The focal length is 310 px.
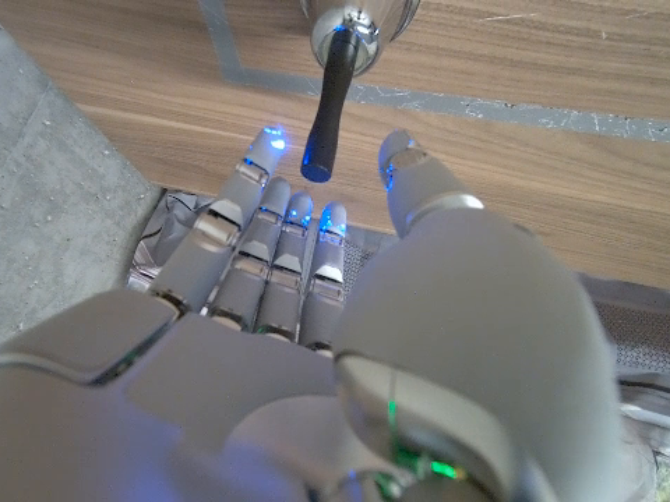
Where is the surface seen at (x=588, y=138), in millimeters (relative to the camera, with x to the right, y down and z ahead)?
(201, -83, 275)

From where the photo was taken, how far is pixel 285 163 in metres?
0.382

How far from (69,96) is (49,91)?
0.019 m

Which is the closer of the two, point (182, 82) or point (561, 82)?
point (561, 82)

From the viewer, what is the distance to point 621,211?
13.86 inches

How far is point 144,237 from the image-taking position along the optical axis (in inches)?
19.51

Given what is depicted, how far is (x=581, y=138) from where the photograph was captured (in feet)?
0.906

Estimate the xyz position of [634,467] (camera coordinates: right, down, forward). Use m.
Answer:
(0.315, 0.215, 0.360)

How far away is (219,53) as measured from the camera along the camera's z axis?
10.08 inches

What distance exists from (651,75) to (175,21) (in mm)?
330

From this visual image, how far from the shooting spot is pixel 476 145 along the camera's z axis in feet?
0.991

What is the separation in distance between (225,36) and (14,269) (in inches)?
13.16

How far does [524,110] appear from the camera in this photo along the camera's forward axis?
262 mm

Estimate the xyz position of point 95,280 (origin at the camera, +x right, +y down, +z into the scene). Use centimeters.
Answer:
(-36.1, 4.2, 42.9)

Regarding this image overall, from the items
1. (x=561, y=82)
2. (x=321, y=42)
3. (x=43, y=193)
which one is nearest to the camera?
(x=321, y=42)

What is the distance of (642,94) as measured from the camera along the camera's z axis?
235mm

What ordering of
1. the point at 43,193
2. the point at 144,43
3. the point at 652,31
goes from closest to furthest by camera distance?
the point at 652,31
the point at 144,43
the point at 43,193

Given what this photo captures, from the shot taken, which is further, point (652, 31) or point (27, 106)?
point (27, 106)

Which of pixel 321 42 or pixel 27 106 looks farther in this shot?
pixel 27 106

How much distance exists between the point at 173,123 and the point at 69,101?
136 millimetres

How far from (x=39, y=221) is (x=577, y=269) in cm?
71.8

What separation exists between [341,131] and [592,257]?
37.7 cm

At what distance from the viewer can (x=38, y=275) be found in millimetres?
341
